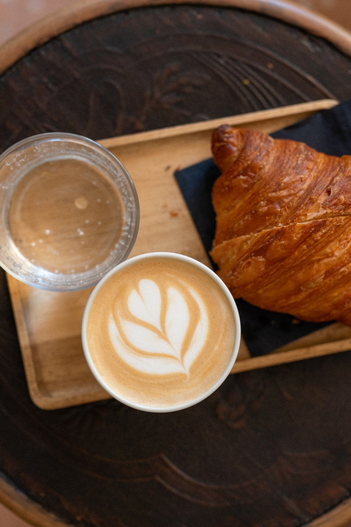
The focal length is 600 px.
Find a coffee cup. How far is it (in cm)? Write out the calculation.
Location: (160, 331)
Edge pixels: (130, 406), (192, 259)
Size in the image = √((192 - 130)² + (406 - 259)²) = 160 px
Real size ≈ 8.5 cm
Depth = focal length · real size / size in the image = 600 · 8.5 / 160 = 31.9 cm
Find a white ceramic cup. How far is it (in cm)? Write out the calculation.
Location: (97, 330)
Edge pixels: (107, 391), (212, 271)
Size in the image = √((212 - 107)² + (391 - 271)²) = 159 px
Real size ≈ 8.4 cm
Depth = focal length · real size / size in the image = 600 · 8.4 / 159 = 31.7 cm
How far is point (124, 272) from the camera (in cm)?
31.9
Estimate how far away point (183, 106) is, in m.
0.381
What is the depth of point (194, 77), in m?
0.383
